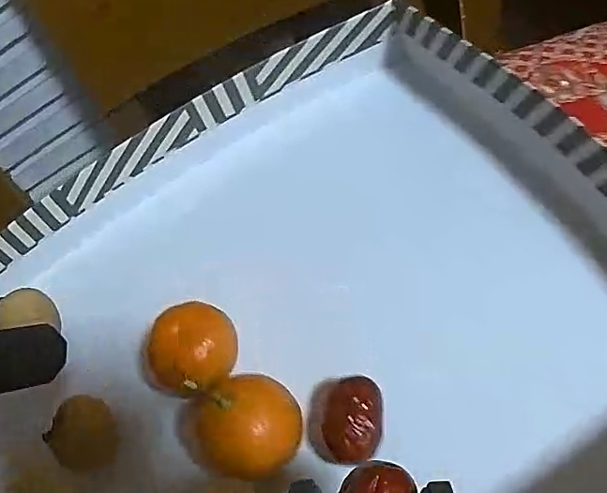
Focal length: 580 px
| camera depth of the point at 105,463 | 19.8 centimeters |
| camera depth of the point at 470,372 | 18.2 centimeters |
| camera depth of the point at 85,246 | 27.1 centimeters |
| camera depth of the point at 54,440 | 18.7 centimeters |
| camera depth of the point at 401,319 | 20.1 centimeters |
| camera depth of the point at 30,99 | 61.2 centimeters |
